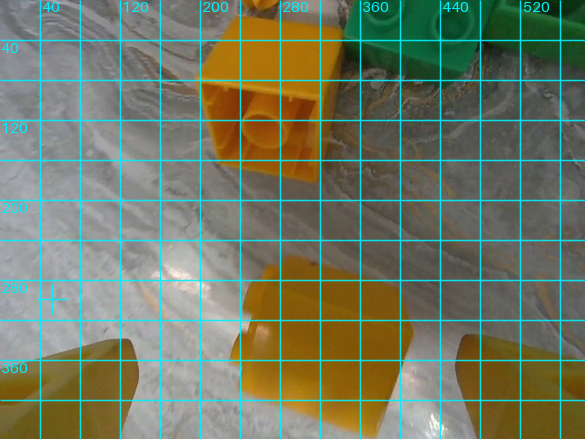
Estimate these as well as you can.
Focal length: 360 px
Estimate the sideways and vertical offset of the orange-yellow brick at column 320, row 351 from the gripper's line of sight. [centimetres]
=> Right 0.5 cm and up 0.5 cm.
